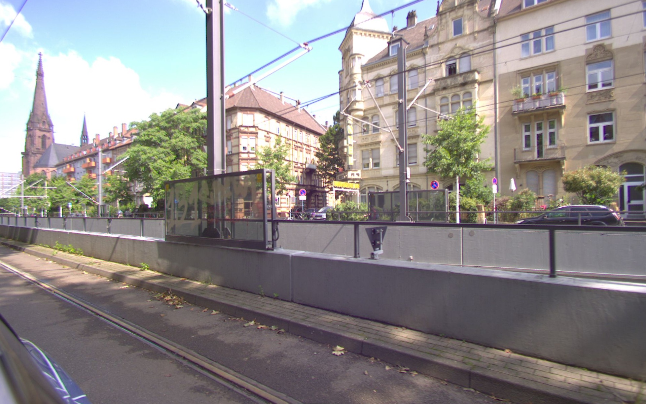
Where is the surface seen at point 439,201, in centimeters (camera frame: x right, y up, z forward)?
(416, -2, 1147)

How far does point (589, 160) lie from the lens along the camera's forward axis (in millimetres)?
23598

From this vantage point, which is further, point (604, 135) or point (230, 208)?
point (604, 135)

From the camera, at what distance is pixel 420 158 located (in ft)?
103

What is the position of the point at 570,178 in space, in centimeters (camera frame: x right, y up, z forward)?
(1505, 131, 1999)

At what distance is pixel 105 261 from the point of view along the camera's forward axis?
874 cm

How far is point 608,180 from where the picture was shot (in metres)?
18.7

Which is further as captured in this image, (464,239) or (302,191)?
(302,191)

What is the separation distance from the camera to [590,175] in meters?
19.3

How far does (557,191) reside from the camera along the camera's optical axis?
24786 millimetres

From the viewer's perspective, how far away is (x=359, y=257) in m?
13.1

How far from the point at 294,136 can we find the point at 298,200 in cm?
3112

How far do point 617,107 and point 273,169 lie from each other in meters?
27.9

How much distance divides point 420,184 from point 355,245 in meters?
19.9

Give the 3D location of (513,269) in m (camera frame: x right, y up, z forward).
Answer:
(5.72, -1.96, 9.82)

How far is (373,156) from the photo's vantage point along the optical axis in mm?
34520

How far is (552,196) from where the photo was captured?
923 inches

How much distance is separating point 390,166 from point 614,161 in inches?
657

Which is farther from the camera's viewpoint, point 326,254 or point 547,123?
point 547,123

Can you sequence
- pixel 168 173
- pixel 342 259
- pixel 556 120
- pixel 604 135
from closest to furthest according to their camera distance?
pixel 342 259, pixel 604 135, pixel 556 120, pixel 168 173

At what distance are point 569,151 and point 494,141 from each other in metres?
5.02

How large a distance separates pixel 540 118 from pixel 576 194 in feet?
19.8

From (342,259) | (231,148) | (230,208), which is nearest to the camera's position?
(230,208)
